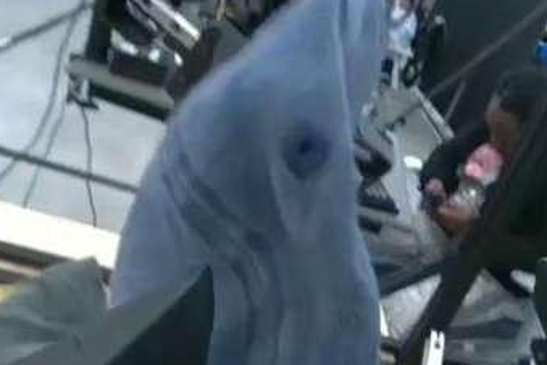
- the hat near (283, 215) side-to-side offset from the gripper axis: 1.8 centimeters to the left
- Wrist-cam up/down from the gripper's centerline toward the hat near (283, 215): Up
